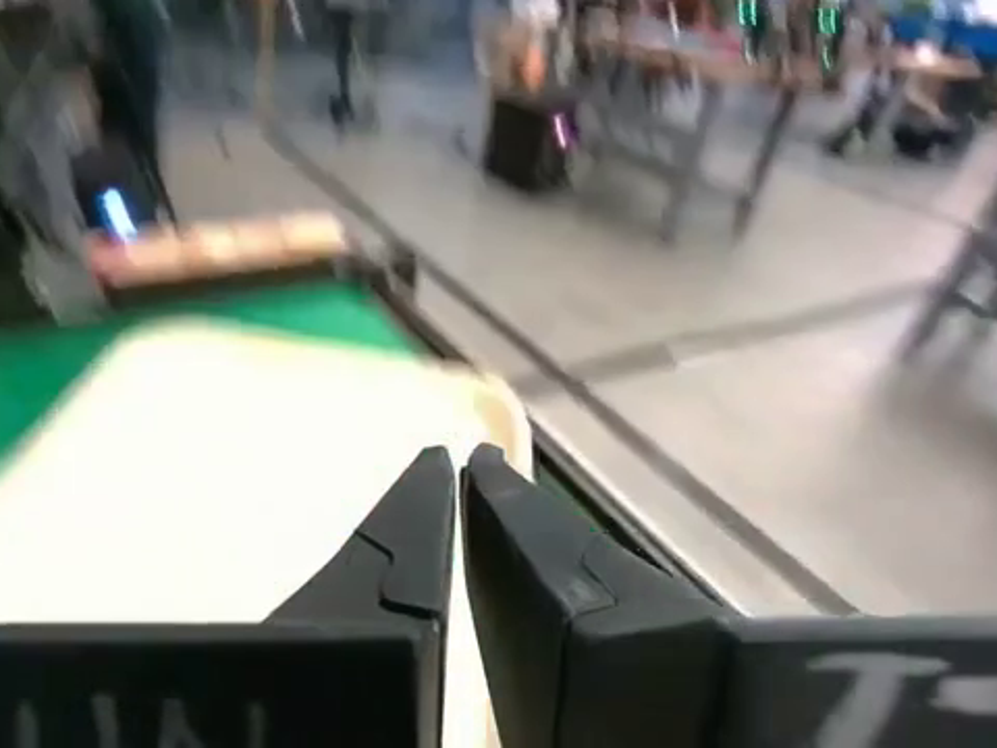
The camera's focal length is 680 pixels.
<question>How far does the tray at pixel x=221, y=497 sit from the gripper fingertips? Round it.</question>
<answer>about 15 in</answer>
